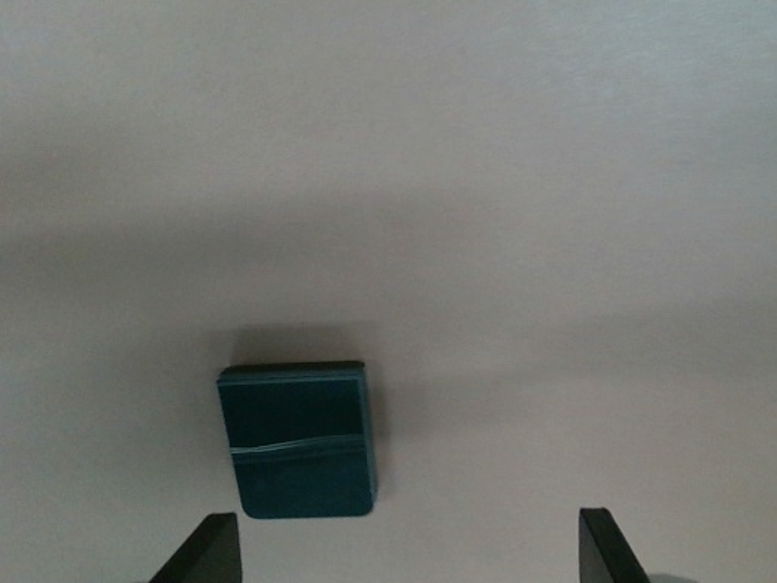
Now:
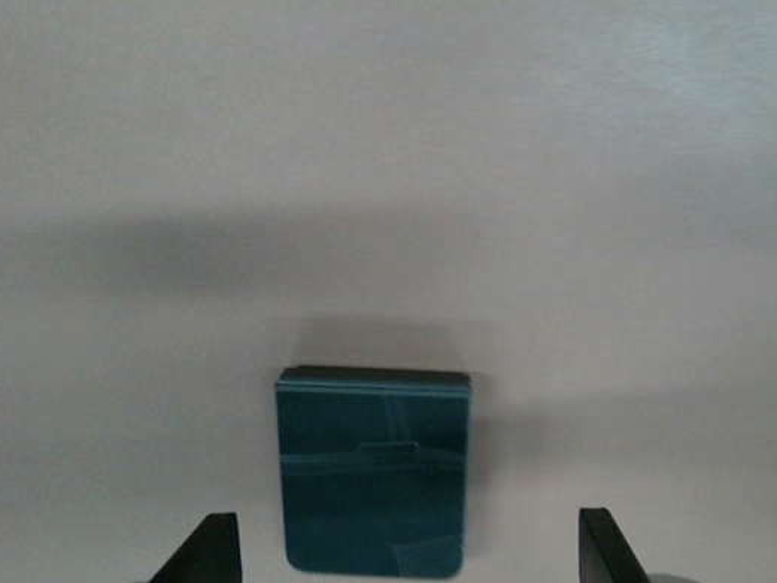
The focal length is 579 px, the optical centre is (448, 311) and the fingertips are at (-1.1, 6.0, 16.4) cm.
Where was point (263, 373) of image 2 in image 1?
[205, 372]
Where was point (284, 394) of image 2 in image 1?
[226, 388]
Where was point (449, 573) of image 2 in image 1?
[364, 511]
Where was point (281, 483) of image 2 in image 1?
[232, 460]
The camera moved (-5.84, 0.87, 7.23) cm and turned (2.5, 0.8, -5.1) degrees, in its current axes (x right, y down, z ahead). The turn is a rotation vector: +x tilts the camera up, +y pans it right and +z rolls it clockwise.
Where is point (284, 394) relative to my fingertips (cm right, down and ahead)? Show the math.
In image 1: (226, 388)
Lens distortion: small
Corrected for the turn = (226, 388) rotated by (-2.5, -0.8, 5.1) degrees = (208, 394)
Shift in x = 208 − 284 = -76 px
Pixels from centre = 208 − 448 = -240 px
Depth = (focal length × move right − pixels from centre × move ahead) ÷ shift = (579 × (-5.84) − (-240) × 7.23) ÷ (-76) = (-3381.36 − (-1735.2)) ÷ (-76) = -1646.16 ÷ (-76) = 21.7 cm
Right of the camera = (x − centre x) × depth ÷ focal length = (284 − 448) × 21.7 ÷ 579 = -6.1 cm
Down from the camera = (y − centre y) × depth ÷ focal length = (394 − 311) × 21.7 ÷ 579 = 3.1 cm
From the fingertips = (right, down, depth) − fingertips = (-6.1, 3.1, 21.7) − (-1.1, 6.0, 16.4) = (-5.0, -2.9, 5.3) cm
Between the fingers? no
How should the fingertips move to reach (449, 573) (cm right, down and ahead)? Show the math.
In image 1: (364, 511)
Lens distortion: small
Corrected for the turn = (364, 511) rotated by (-2.5, -0.8, 5.1) degrees = (335, 531)
Shift in x = 335 − 449 = -114 px
Pixels from centre = 335 − 448 = -113 px
Depth = (focal length × move right − pixels from centre × move ahead) ÷ shift = (579 × (-5.84) − (-113) × 7.23) ÷ (-114) = (-3381.36 − (-816.99)) ÷ (-114) = -2564.37 ÷ (-114) = 22.5 cm
Right of the camera = (x − centre x) × depth ÷ focal length = (449 − 448) × 22.5 ÷ 579 = 0.0 cm
Down from the camera = (y − centre y) × depth ÷ focal length = (573 − 311) × 22.5 ÷ 579 = 10.2 cm
From the fingertips = (right, down, depth) − fingertips = (0.0, 10.2, 22.5) − (-1.1, 6.0, 16.4) = (1.1, 4.2, 6.1) cm
Between the fingers? no
